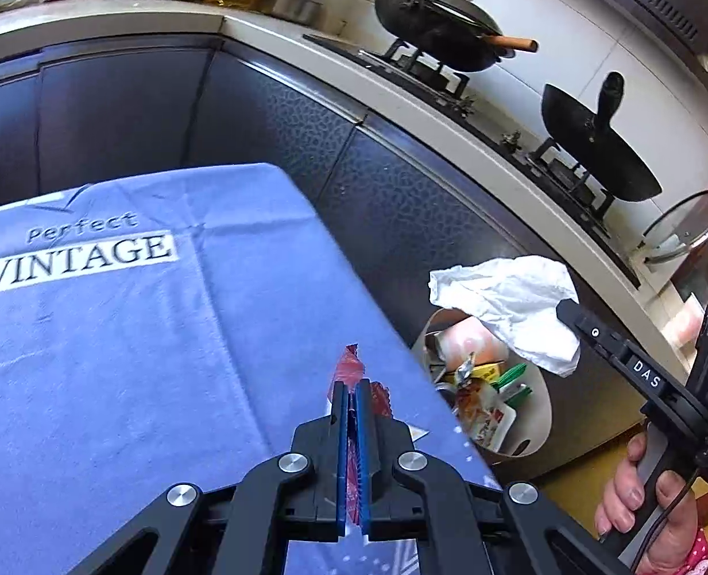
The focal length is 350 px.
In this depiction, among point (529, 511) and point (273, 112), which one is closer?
point (529, 511)

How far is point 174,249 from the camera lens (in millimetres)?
253

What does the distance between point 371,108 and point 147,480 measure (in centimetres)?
54.5

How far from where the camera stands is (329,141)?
0.56 m

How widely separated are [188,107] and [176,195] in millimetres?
515

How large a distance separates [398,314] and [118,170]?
2.124 ft

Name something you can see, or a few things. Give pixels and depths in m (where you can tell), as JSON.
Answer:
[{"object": "red foil wrapper", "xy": [351, 371]}, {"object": "blue cloth", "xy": [87, 362], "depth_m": 0.168}, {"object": "lidded wok", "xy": [432, 27], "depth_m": 0.507}, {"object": "white tissue", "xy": [512, 305], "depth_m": 0.253}]

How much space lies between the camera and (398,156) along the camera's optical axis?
0.52m

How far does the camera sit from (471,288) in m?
0.26

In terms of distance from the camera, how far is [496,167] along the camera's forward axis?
442 mm

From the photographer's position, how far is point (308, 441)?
0.09 m

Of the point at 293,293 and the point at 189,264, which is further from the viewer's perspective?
the point at 293,293

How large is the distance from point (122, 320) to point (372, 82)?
0.47m

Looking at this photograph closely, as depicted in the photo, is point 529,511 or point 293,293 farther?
point 293,293

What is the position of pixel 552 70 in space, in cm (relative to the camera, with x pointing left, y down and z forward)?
(-53.3, -59.4, 71.2)

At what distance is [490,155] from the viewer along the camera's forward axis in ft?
1.48

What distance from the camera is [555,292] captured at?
23.8cm

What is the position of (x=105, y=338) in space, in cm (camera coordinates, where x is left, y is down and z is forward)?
(15.8, 3.0, 18.4)
